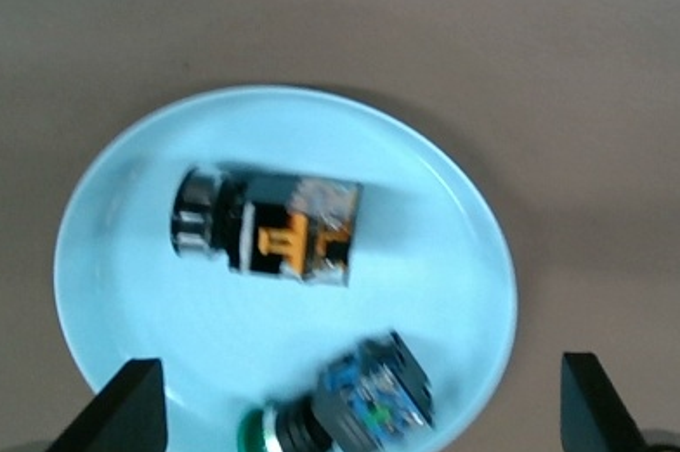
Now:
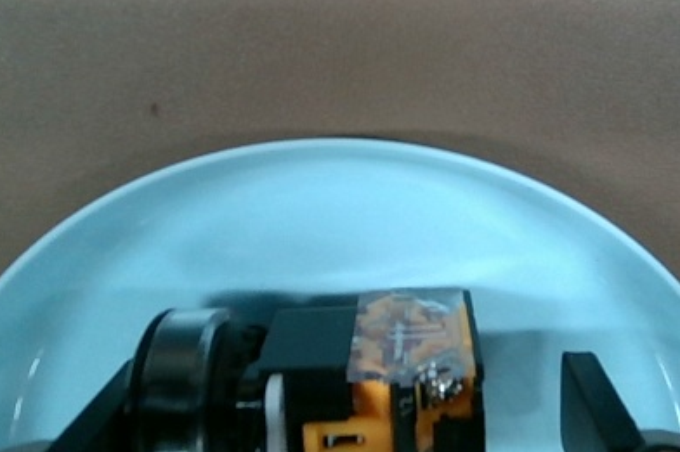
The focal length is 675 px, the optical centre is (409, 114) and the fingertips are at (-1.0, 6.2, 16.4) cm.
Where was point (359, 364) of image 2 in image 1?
[294, 206]
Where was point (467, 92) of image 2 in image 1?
[370, 66]
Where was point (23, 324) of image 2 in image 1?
[118, 172]
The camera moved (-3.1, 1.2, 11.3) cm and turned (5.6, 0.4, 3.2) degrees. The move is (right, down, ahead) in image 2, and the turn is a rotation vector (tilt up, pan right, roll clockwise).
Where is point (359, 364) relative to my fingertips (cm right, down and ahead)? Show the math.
Match in image 1: (294, 206)
Lens distortion: small
With the camera's turn undone = (294, 206) rotated by (-5.6, -0.4, -3.2) degrees = (294, 281)
Parallax in y = 281 - 364 = -83 px
Pixels from centre = 281 - 114 = 167 px
Depth = (focal length * move down - pixels from centre * move ahead) / parallax = (675 * 1.2 - 167 * 11.3) / (-83) = (810 - 1887.1) / (-83) = -1077.1 / (-83) = 13.0 cm
Right of the camera = (x - centre x) * depth / focal length = (359 - 409) * 13.0 / 675 = -1.0 cm
Down from the camera = (y - centre y) * depth / focal length = (364 - 114) * 13.0 / 675 = 4.8 cm
Offset = (right, down, depth) - fingertips = (-1.0, 4.8, 13.0) - (-1.0, 6.2, 16.4) = (0.0, -1.4, -3.4) cm
Would the fingertips close on that exact spot? maybe
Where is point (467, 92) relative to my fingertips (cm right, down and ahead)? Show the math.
Match in image 1: (370, 66)
Lens distortion: small
With the camera's turn undone = (370, 66) rotated by (-5.6, -0.4, -3.2) degrees = (365, 134)
Parallax in x = 365 - 467 = -102 px
Pixels from centre = 365 - 409 = -44 px
Depth = (focal length * move right - pixels from centre * move ahead) / parallax = (675 * (-3.1) - (-44) * 11.3) / (-102) = (-2092.5 - (-497.2)) / (-102) = -1595.3 / (-102) = 15.6 cm
Right of the camera = (x - centre x) * depth / focal length = (467 - 409) * 15.6 / 675 = 1.3 cm
Down from the camera = (y - centre y) * depth / focal length = (92 - 114) * 15.6 / 675 = -0.5 cm
Offset = (right, down, depth) - fingertips = (1.3, -0.5, 15.6) - (-1.0, 6.2, 16.4) = (2.3, -6.7, -0.8) cm
Would the fingertips close on that exact spot? no
